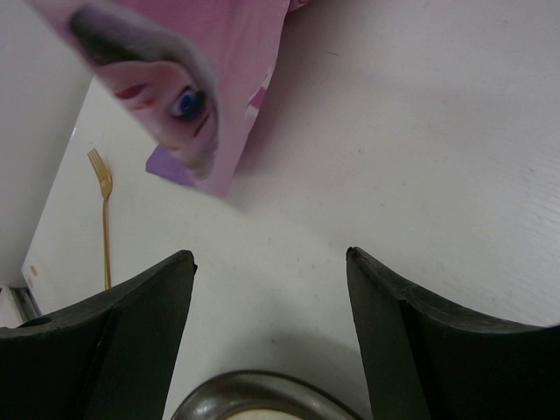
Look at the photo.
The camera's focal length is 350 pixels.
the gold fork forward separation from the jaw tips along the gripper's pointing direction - 0.234 m
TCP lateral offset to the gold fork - 0.217 m to the left
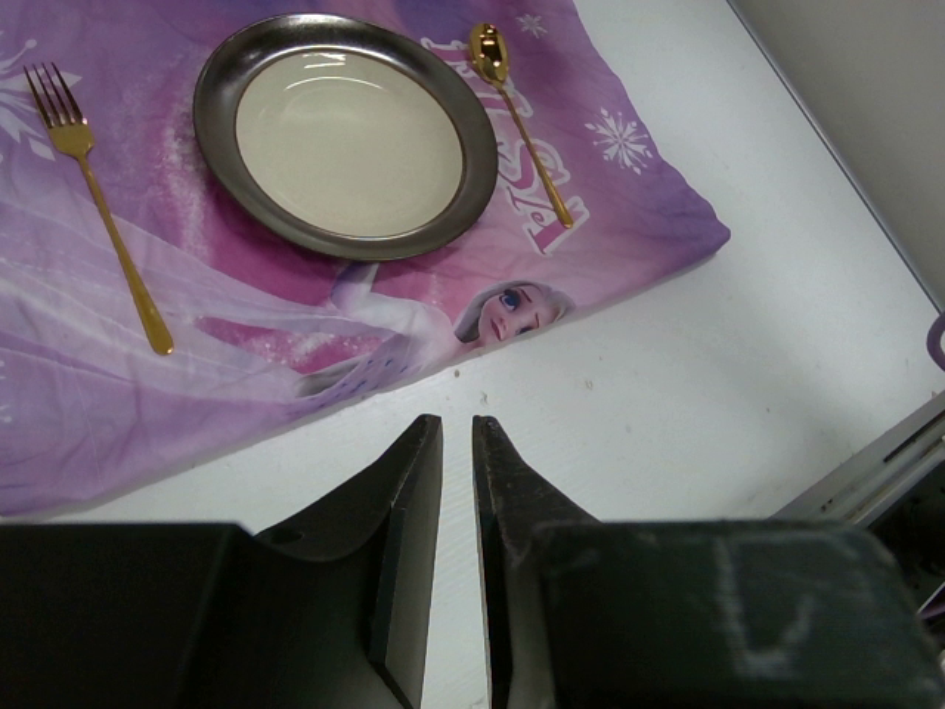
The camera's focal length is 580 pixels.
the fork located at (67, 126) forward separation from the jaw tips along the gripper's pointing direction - 0.276 m
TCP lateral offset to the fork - 0.262 m to the left
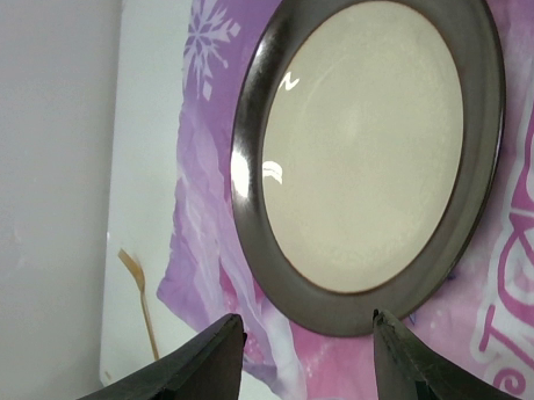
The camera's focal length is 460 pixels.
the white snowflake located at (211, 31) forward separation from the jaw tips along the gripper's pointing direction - 0.350 m
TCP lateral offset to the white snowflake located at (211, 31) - 0.096 m to the left
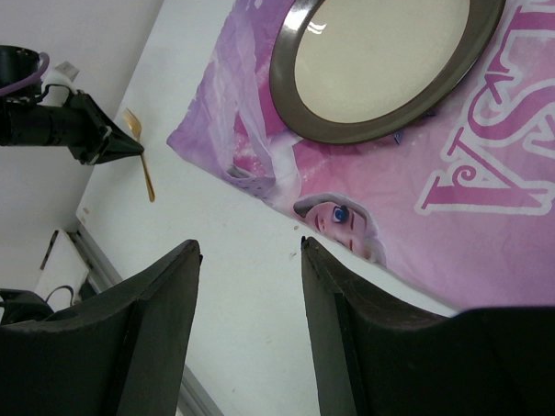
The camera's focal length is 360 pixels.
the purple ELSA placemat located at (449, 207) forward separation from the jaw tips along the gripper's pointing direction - 0.082 m
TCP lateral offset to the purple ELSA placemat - 0.142 m to the right
